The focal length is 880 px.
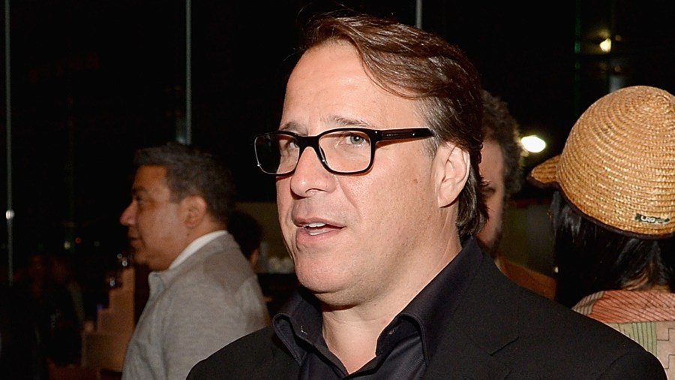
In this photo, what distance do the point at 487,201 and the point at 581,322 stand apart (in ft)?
3.25

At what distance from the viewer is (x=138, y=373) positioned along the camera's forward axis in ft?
9.23

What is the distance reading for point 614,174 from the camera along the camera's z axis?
5.44ft

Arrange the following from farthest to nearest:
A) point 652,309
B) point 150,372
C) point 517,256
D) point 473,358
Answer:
point 517,256, point 150,372, point 652,309, point 473,358

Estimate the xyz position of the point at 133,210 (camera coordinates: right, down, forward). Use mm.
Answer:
(-812, 82, 3479)

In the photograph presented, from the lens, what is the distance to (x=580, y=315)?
135 cm

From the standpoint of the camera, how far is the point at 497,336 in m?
1.32

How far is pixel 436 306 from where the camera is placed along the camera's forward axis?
1388 millimetres

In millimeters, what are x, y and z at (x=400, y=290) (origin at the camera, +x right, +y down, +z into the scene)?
(103, 163, 1422)

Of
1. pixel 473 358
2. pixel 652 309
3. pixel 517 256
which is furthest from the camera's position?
pixel 517 256

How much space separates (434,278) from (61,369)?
410 centimetres

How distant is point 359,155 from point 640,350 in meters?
0.51

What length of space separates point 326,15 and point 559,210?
24.6 inches

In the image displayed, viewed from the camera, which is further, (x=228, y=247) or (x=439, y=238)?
(x=228, y=247)

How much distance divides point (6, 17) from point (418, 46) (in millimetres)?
6161

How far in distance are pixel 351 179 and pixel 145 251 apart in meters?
2.10

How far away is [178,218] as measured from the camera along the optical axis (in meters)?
3.26

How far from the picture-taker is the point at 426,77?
145 cm

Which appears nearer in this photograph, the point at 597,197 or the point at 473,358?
the point at 473,358

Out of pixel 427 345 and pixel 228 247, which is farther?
pixel 228 247

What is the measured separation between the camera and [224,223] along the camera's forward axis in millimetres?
3307

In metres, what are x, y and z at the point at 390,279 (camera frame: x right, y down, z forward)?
(0.09, 0.14, 1.41)

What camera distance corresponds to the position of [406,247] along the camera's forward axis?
55.6 inches
